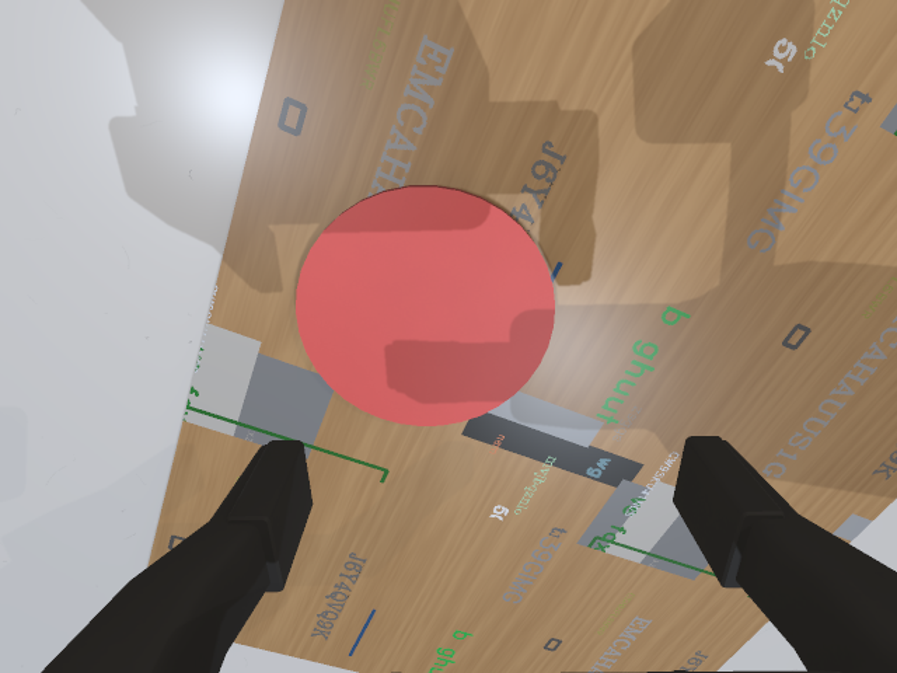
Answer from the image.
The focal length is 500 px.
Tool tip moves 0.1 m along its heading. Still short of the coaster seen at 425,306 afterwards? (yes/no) No
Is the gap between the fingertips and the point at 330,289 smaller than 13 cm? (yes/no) Yes
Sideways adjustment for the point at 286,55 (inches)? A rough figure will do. 2 in to the left.
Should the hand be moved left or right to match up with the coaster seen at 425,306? Left, judging by the image.
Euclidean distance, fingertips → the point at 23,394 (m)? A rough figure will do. My estimate: 0.18 m.
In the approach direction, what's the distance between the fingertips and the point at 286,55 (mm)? It's 63 mm.
